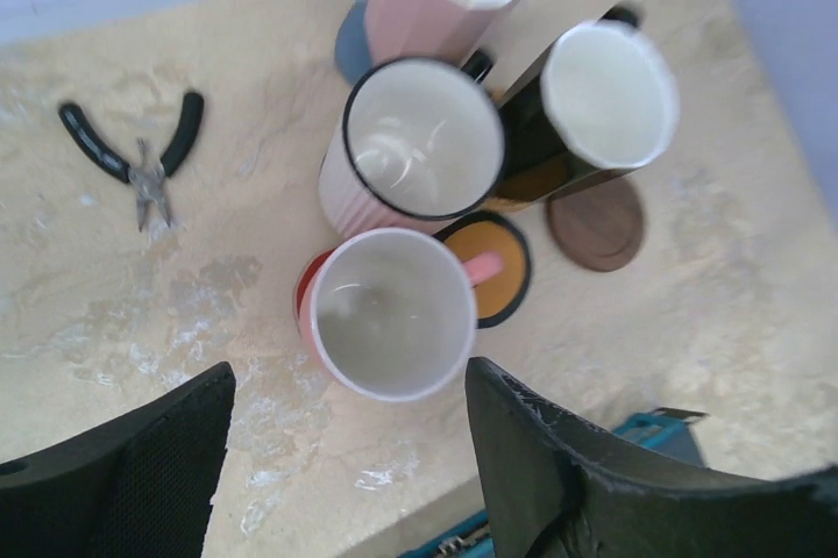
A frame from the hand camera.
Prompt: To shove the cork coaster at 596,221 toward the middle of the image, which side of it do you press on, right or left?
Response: right

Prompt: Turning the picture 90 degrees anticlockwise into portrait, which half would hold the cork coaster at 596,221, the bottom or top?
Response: top

